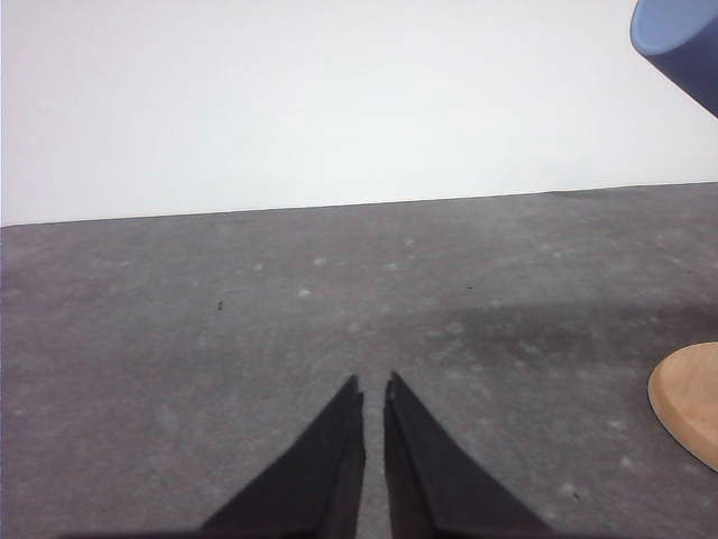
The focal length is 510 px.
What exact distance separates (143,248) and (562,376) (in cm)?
48.3

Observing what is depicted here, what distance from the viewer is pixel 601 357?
1.275ft

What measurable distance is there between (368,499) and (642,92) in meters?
0.71

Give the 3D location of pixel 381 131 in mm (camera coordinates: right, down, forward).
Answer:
(12, -190, 707)

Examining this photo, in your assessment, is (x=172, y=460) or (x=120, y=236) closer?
(x=172, y=460)

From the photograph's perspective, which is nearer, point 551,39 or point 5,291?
point 5,291

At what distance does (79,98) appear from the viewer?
2.103 ft

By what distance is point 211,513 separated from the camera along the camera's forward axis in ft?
0.88

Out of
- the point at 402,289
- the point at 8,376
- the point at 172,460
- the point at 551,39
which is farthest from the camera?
the point at 551,39

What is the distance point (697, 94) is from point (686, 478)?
0.667ft

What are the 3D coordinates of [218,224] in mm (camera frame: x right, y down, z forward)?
(-206, -59, 677)

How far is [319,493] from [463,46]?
0.69 m

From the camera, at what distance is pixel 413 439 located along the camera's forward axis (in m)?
0.09

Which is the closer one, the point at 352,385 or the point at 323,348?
the point at 352,385

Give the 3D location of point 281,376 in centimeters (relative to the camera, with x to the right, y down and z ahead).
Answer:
(-6.8, 7.9, 37.3)

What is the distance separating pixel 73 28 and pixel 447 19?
1.498 ft

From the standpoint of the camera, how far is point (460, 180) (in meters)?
0.75

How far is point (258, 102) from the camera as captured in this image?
0.67 m

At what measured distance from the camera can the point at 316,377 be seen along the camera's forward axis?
371 millimetres

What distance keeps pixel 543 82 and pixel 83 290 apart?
24.57 inches

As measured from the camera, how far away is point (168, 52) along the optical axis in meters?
0.63

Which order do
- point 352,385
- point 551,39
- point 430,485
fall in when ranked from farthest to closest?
point 551,39, point 352,385, point 430,485

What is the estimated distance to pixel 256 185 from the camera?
71.5cm
